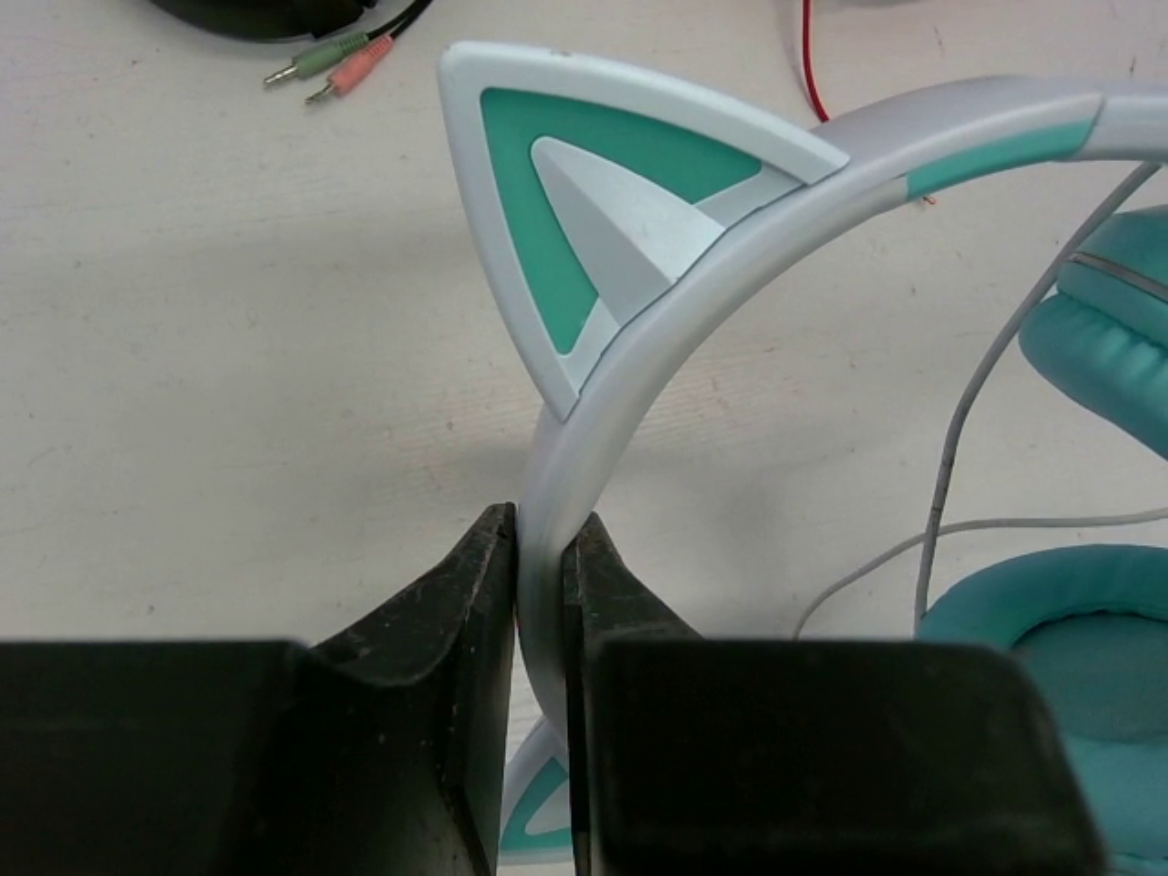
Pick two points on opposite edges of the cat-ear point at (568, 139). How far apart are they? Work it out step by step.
Real size ≈ 3.9 cm
Opposite edges: (481, 43), (686, 269)
Apparent size = √((686 - 481)² + (269 - 43)²) = 305 px
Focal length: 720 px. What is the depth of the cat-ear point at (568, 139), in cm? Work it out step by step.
Distance from the camera = focal length × real size / apparent size = 720 × 3.9 / 305 = 9.2 cm
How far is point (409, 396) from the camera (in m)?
0.29
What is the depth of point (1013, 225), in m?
0.34
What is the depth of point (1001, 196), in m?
0.34
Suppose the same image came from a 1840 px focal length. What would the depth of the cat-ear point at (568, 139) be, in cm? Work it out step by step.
Distance from the camera = focal length × real size / apparent size = 1840 × 3.9 / 305 = 23.5 cm
